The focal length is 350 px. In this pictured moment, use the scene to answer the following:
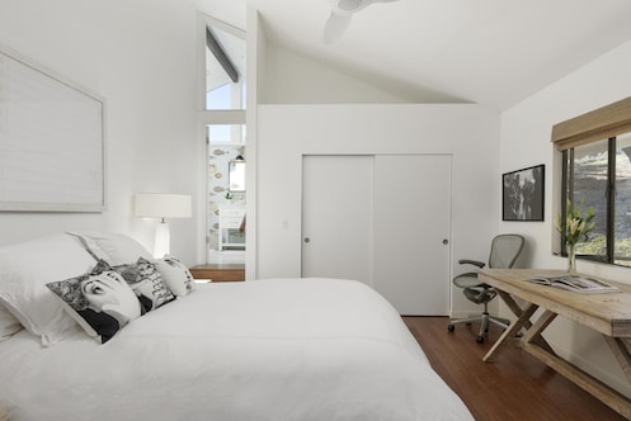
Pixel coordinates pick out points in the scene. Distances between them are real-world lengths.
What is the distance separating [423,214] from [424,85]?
1.47m

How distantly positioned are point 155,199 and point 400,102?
3.30m

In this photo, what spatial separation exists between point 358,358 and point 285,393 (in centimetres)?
27

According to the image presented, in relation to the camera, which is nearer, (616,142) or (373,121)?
(616,142)

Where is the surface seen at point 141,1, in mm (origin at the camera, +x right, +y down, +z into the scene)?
(-1581, -1895, 3251)

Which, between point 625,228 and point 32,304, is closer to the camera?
point 32,304

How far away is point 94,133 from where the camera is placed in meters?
2.54

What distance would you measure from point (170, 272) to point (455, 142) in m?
3.19

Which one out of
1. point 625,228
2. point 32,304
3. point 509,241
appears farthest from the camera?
point 509,241

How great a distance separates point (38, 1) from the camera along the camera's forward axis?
6.86ft

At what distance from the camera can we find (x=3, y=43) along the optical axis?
1.85 metres

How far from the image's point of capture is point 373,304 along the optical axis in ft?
5.99

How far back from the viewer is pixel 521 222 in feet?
11.3

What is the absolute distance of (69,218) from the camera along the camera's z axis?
232 centimetres

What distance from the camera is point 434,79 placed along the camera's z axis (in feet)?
12.3

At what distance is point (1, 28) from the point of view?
186cm

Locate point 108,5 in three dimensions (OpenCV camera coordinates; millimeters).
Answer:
(-1598, -1580, 2762)

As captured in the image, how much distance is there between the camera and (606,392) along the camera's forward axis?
185 centimetres

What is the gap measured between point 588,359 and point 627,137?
1.55 m

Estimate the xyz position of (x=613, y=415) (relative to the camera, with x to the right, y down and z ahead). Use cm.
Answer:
(170, 117, 198)

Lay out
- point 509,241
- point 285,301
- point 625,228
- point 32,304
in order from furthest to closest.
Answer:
point 509,241 > point 625,228 > point 285,301 > point 32,304

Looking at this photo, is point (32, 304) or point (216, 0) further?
point (216, 0)

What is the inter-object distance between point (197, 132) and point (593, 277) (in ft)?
14.0
